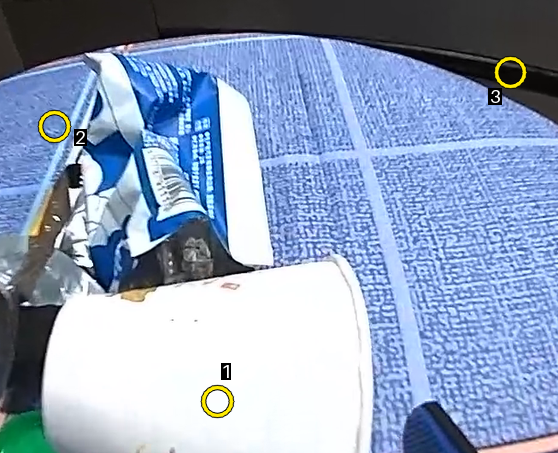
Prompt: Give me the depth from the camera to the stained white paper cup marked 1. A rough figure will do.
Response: About 11 centimetres from the camera.

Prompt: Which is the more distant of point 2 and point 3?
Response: Point 3, I'd say.

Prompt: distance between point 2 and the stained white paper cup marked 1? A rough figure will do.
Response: 25 centimetres or so.

